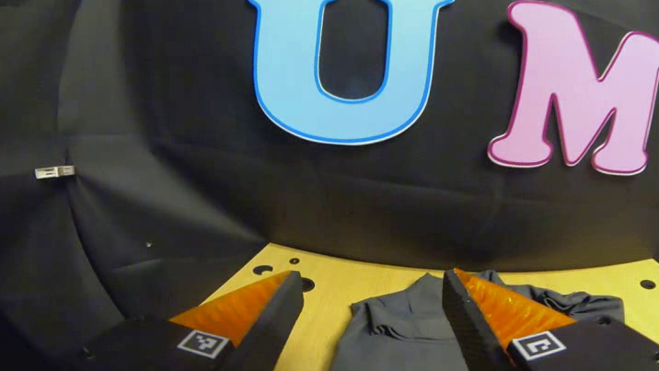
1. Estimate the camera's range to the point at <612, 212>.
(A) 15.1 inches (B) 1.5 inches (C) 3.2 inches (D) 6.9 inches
(A)
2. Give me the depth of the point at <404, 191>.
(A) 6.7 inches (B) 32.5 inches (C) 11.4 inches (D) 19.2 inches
(D)
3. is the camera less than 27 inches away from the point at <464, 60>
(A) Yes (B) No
(A)
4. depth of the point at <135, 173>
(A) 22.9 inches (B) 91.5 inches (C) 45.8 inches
(A)
